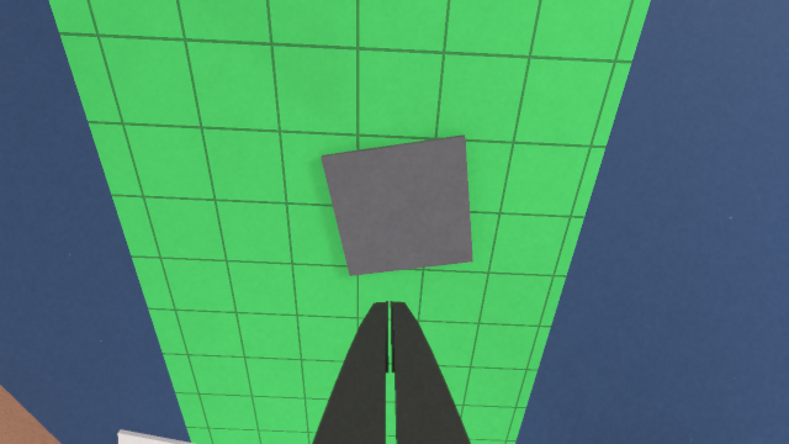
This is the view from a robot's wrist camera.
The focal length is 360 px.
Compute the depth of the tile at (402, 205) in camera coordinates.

25.4 cm.

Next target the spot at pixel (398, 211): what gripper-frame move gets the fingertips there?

0.8 cm right; 0.4 cm up; 10.2 cm forward.

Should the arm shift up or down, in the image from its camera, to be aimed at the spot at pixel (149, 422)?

Down.

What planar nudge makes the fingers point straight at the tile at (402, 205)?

1.0 cm right; 0.8 cm up.

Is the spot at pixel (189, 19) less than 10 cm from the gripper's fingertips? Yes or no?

No.

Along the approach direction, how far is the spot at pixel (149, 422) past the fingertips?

11.8 cm.

